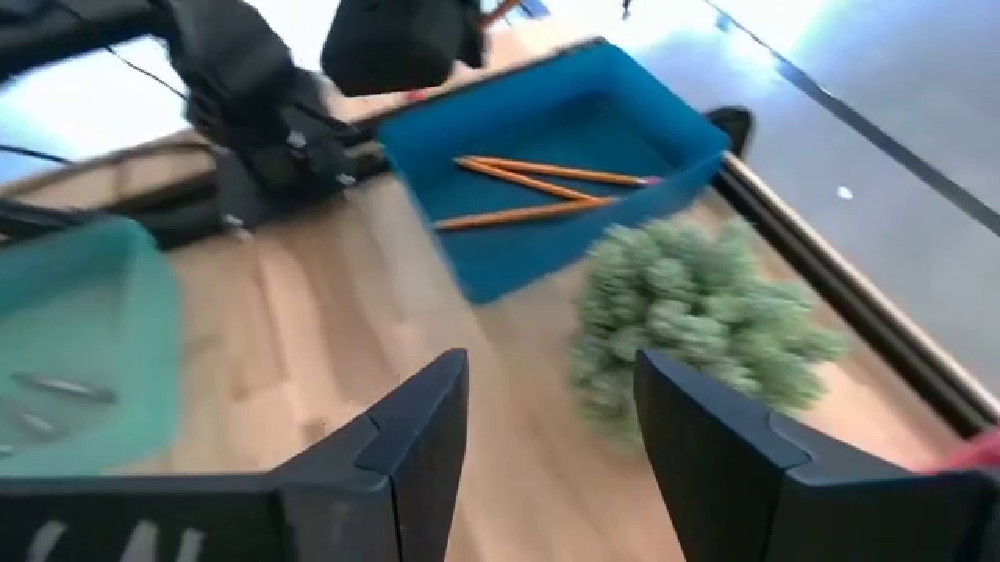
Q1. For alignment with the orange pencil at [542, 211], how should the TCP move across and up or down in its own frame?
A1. right: 1.8 centimetres / down: 4.6 centimetres

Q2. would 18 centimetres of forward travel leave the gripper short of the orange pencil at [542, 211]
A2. yes

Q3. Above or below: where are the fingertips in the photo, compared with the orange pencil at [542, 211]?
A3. below

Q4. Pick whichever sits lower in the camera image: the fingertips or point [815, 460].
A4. point [815, 460]

